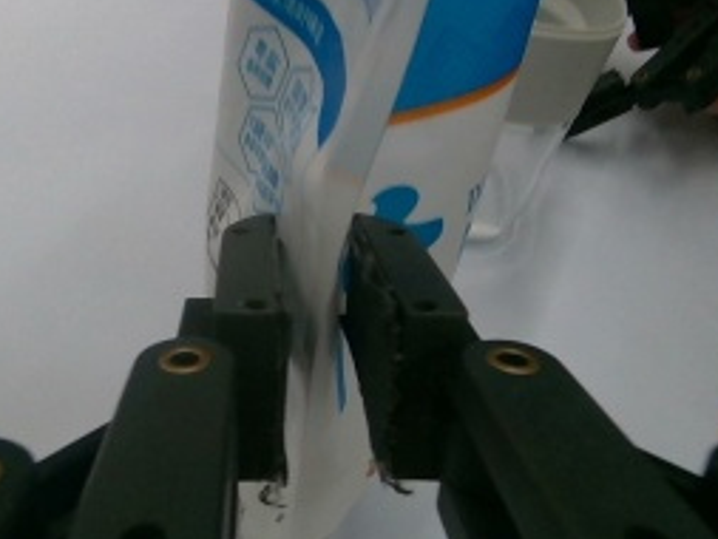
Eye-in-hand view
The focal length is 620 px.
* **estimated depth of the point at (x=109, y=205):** 261 mm
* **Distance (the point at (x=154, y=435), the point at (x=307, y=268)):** 52 mm
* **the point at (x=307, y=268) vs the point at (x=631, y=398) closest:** the point at (x=307, y=268)
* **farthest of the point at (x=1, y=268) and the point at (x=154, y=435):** the point at (x=1, y=268)
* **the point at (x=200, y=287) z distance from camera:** 243 mm
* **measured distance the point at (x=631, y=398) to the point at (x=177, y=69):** 273 mm
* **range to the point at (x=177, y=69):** 334 mm
